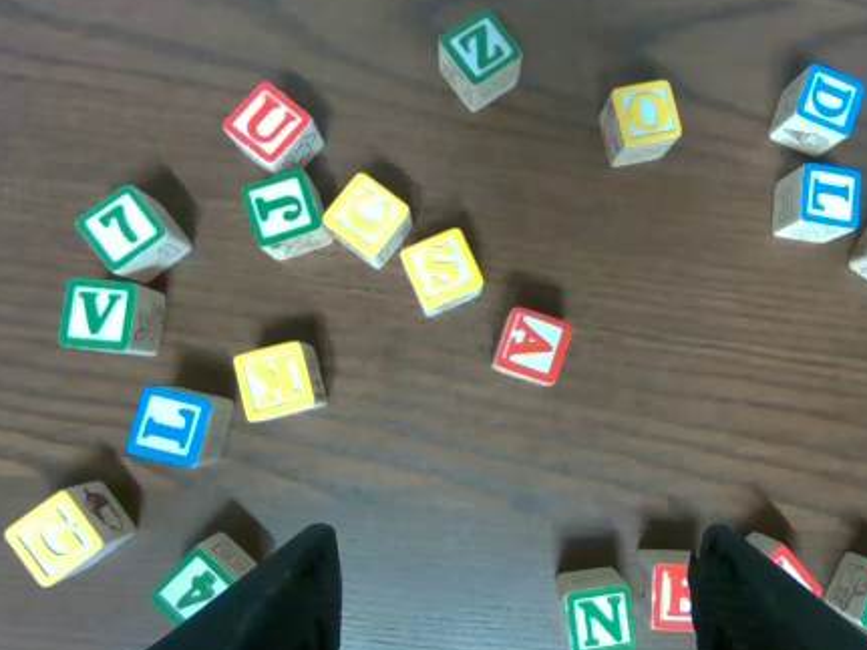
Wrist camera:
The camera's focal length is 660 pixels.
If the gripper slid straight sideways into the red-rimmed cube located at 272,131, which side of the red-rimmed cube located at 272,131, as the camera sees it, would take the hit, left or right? Right
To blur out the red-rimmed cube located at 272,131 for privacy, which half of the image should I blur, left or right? Left
